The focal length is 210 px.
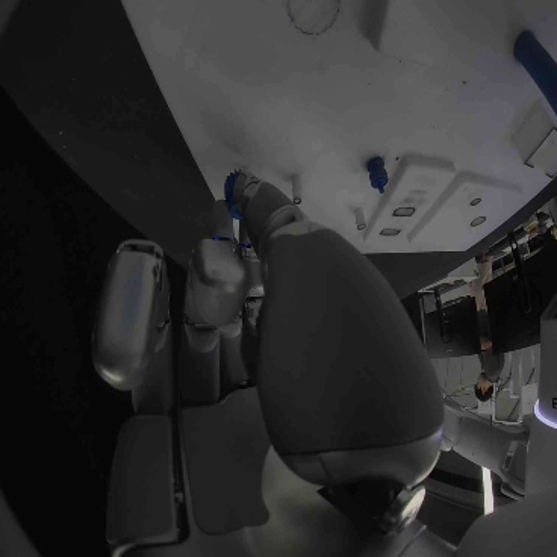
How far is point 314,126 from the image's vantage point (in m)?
0.113

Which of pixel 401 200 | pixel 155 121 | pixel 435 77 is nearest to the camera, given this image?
pixel 435 77

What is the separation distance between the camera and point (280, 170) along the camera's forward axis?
0.147 meters

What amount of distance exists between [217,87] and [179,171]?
0.247 feet

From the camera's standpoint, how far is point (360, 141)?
0.120 meters

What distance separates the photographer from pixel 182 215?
0.198 meters

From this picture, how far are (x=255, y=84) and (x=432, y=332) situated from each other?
180.9cm

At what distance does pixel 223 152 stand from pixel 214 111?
0.029 meters

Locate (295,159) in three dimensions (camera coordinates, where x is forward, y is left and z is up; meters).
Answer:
(0.137, -0.012, 0.069)

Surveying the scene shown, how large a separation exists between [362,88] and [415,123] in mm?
45

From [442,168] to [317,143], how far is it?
108 millimetres

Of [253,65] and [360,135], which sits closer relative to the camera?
[253,65]

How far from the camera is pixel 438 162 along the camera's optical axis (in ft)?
0.400

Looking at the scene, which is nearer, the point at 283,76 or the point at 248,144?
the point at 283,76

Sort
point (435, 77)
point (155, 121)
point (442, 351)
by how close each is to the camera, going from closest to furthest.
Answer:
point (435, 77) < point (155, 121) < point (442, 351)

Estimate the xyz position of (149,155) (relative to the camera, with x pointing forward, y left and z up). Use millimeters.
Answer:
(128, 101, 75)

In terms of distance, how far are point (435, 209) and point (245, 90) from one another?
0.197m

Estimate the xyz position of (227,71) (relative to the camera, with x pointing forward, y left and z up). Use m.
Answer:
(0.083, 0.027, 0.086)

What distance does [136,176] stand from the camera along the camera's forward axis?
5.67 inches

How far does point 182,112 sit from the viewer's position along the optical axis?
101 mm

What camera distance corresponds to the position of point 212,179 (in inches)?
6.04

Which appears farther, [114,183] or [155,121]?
[114,183]

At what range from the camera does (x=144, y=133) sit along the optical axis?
0.111 meters
